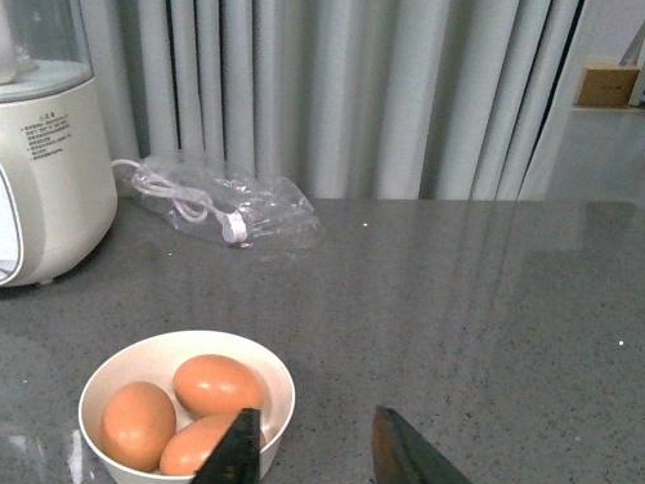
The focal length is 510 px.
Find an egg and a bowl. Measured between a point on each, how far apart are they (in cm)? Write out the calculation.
Egg: pixel (210, 384), depth: about 30.8 cm
Bowl: pixel (153, 358), depth: about 32.7 cm
Difference across the image: about 4.0 cm
Depth difference = 32.7 - 30.8 = 1.9 cm
Straight-line distance = sqrt(difference across the image^2 + depth difference^2) = sqrt(4.0^2 + 1.9^2) = 4.4 cm
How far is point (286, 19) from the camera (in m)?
0.58
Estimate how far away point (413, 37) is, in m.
0.59
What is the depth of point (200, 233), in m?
0.57
